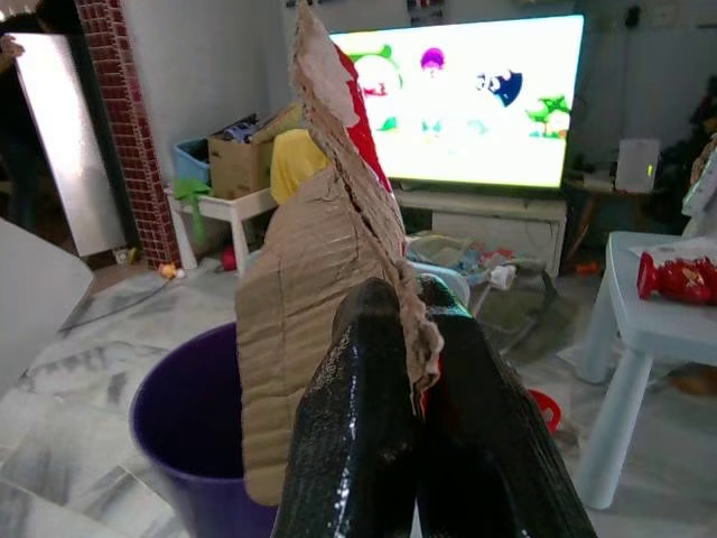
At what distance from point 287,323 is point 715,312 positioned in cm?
96.7

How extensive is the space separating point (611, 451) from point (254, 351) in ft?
3.216

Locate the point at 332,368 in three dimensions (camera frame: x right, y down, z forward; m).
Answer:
(-0.004, 0.015, 0.064)

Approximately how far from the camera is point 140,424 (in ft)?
1.533

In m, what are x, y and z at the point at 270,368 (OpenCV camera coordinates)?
(-0.026, 0.031, 0.137)

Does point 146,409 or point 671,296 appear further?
point 671,296

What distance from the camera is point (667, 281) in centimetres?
85.2

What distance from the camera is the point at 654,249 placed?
0.967 meters

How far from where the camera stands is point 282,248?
146 mm

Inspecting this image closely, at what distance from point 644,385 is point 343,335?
0.966 meters

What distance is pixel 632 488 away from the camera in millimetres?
991

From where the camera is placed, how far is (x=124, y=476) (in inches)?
43.12

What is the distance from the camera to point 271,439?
0.447 feet

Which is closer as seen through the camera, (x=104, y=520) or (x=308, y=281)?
(x=308, y=281)

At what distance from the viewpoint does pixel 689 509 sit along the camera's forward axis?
3.087 feet

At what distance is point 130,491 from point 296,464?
4.043ft

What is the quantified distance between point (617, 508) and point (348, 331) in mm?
1148

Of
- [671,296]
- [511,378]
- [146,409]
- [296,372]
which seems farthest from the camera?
[671,296]

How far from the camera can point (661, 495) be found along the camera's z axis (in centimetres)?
97.1

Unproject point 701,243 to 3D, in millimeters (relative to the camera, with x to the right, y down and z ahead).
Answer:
(781, -48, 1025)

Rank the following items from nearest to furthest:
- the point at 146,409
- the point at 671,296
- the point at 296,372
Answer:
the point at 296,372 < the point at 146,409 < the point at 671,296

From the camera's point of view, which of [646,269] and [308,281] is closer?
[308,281]

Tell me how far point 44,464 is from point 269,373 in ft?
4.459
